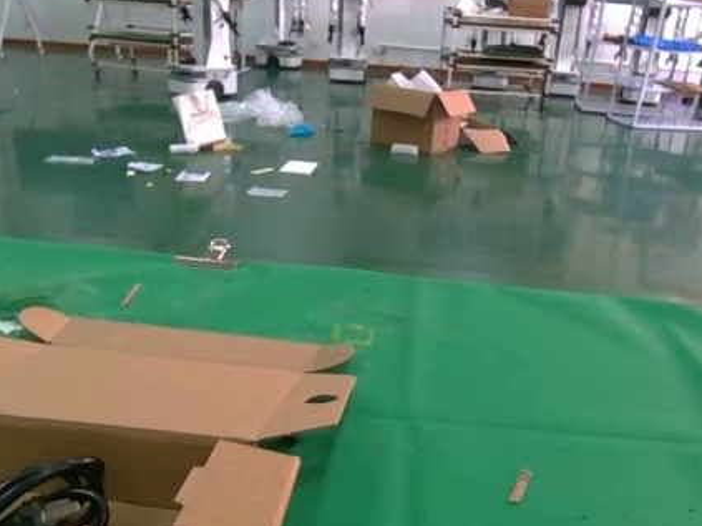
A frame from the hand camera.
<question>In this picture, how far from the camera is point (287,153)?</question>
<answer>around 405 cm</answer>
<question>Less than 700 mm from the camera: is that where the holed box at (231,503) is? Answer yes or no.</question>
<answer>yes</answer>
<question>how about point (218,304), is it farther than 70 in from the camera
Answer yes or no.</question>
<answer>no</answer>
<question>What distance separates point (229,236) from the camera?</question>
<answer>around 287 cm</answer>
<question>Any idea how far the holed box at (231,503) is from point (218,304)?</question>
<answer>around 35 cm</answer>
